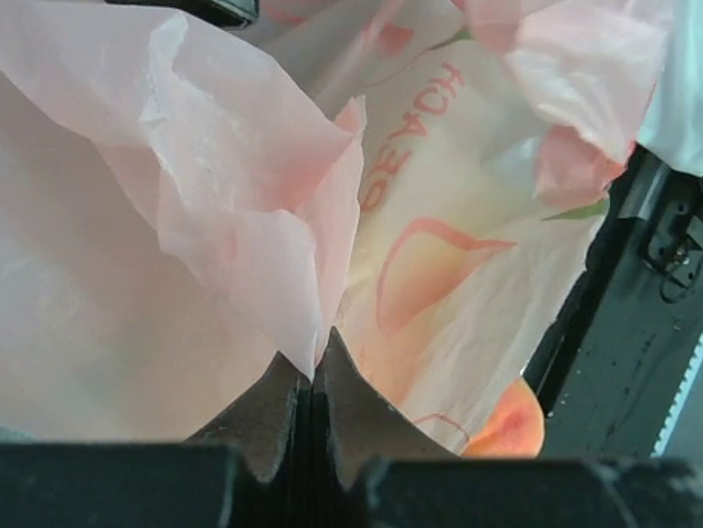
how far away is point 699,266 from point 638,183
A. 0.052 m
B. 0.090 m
B
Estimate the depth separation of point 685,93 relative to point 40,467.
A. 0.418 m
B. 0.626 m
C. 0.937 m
A
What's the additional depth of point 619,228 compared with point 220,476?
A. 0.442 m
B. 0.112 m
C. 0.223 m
A
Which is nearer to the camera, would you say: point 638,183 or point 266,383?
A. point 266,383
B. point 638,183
A
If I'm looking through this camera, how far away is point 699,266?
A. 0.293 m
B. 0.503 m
B
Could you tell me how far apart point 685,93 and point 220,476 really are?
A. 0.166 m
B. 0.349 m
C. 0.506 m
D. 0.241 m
C
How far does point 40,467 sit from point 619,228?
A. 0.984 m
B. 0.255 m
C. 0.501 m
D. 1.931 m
C
